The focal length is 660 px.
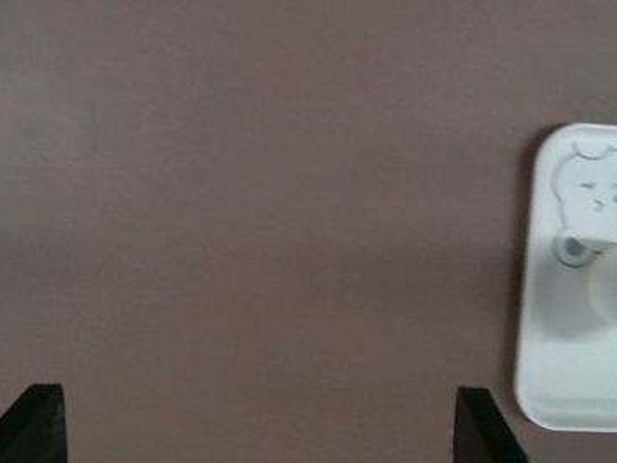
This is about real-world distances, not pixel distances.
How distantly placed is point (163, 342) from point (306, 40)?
235 mm

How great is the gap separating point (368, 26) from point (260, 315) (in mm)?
217

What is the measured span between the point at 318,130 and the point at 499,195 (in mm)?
138

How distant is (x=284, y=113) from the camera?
0.46 m

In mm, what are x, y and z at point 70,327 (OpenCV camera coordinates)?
(-166, 66, 468)

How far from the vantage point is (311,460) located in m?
0.49

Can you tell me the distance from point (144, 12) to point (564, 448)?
43.8 cm

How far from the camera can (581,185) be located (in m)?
0.48

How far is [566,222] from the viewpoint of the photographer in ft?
1.57

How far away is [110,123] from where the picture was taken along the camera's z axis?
45.0 centimetres

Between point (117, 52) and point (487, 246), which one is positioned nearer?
point (117, 52)

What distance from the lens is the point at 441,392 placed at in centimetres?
49.4

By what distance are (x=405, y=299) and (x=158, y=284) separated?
176mm

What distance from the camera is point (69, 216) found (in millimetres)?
457

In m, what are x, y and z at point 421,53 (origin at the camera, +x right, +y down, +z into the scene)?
(0.079, -0.125, 0.458)

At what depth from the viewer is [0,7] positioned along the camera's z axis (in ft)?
1.42

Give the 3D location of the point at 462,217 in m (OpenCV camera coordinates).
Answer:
(0.110, -0.011, 0.477)

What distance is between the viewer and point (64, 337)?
46.9 centimetres

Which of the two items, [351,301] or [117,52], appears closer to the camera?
[117,52]

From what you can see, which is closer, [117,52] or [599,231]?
[117,52]

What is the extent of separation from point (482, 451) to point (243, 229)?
13.76 inches
